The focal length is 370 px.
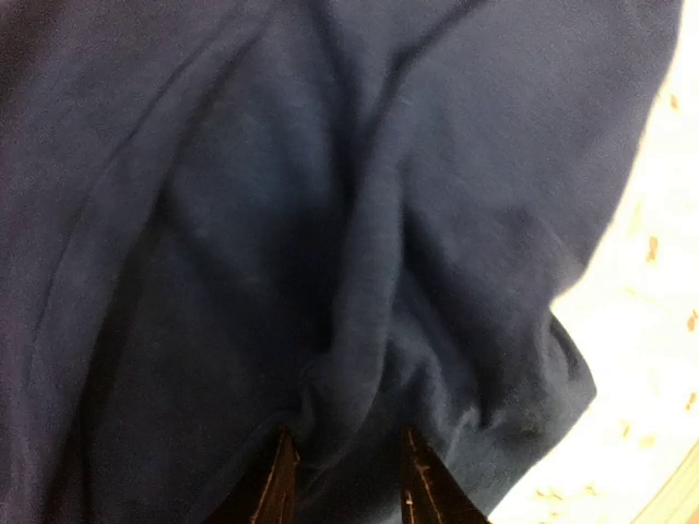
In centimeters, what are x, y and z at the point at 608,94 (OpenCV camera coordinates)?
(10.4, -6.4, 11.2)

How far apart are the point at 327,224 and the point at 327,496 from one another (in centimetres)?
8.0

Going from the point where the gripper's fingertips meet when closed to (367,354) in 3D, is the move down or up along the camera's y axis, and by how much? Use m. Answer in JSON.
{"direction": "up", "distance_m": 0.027}

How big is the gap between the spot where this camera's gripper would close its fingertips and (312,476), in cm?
1.5

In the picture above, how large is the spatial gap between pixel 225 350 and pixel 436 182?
70mm

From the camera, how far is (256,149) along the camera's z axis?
87 millimetres

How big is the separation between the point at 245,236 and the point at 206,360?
3.3cm

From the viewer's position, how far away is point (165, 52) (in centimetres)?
7.7

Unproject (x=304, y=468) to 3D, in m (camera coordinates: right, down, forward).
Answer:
(-0.012, 0.060, 0.094)

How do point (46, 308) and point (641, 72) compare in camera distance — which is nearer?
point (46, 308)

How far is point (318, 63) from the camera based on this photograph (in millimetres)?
87

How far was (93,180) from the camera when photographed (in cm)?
7.7

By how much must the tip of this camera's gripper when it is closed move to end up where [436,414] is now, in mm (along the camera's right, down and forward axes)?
(25, -8, 3)

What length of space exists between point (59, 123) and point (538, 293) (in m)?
0.144

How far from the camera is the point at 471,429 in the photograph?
0.333ft

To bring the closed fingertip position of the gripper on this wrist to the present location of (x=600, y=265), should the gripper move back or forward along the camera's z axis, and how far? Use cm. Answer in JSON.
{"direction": "forward", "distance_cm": 2.5}

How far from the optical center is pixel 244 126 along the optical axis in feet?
0.280

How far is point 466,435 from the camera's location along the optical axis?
0.333ft

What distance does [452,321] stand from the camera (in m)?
0.099

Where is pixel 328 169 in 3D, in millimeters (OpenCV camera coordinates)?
(-4, -22, 91)

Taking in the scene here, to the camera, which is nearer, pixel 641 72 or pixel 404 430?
pixel 404 430

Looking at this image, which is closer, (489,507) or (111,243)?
(111,243)

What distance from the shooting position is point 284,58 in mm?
85

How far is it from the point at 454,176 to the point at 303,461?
9.0 centimetres

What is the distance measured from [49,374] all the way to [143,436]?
3.1 centimetres
